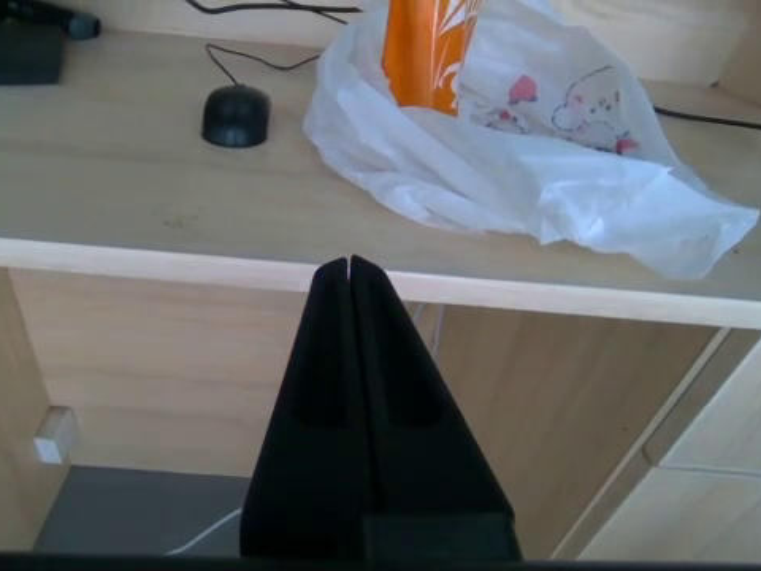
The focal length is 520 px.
Prompt: To set a cup at the far right of the pair in the image, next to which object should it go, the orange drink bottle seen at (430,26) or the black mouse?
(A) the black mouse
(B) the orange drink bottle
Response: (B)

Prompt: Measuring sideways from the bag seen at (550,165), which edge of the frame, left or right, could a ruler reach in the shortest distance?
(A) right
(B) left
Response: (A)

Prompt: Turn this picture through a half turn: is the black mouse then on the right or left of it?
(A) right
(B) left
Response: (A)

